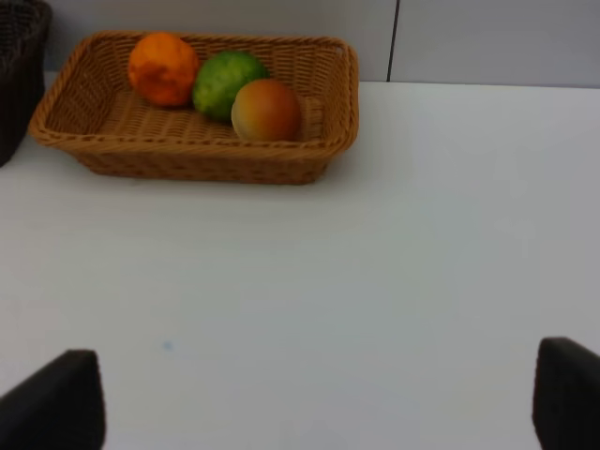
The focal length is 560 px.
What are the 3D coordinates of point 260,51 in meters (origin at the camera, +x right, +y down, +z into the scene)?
(-0.043, -0.196, 0.626)

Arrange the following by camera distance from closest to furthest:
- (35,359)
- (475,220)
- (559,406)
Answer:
(559,406)
(35,359)
(475,220)

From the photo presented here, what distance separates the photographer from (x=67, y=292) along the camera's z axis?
469 millimetres

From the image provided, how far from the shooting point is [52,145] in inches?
19.64

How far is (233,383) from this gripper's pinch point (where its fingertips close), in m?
0.309

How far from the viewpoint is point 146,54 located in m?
0.566

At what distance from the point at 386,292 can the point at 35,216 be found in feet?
1.082

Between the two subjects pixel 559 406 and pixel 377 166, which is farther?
pixel 377 166

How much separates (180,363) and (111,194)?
20.6 centimetres

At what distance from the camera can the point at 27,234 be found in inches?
20.23

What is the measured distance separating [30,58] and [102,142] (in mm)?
140

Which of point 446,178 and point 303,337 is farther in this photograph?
point 446,178

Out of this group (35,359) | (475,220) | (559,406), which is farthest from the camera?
(475,220)

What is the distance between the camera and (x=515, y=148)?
0.597 metres

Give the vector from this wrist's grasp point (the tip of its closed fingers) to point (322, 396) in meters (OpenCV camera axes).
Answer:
(0.012, 0.089, 0.286)

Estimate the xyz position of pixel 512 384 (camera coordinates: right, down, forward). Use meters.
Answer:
(0.154, 0.113, 0.412)

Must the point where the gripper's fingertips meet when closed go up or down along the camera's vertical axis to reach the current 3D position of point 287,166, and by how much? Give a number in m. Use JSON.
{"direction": "up", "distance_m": 0.088}

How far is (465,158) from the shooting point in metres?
0.586

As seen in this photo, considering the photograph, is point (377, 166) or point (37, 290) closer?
point (37, 290)

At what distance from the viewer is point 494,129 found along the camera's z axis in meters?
0.620

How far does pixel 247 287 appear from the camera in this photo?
0.473 meters

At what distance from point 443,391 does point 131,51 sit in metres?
0.478

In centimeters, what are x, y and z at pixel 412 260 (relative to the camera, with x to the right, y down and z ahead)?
(9.9, 2.7, 49.2)

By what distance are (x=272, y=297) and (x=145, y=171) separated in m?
0.186

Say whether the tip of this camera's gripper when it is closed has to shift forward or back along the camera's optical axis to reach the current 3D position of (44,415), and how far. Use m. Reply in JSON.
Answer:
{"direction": "back", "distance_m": 0.024}

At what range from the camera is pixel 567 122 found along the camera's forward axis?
0.627m

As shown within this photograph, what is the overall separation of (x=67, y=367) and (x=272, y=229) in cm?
41.3
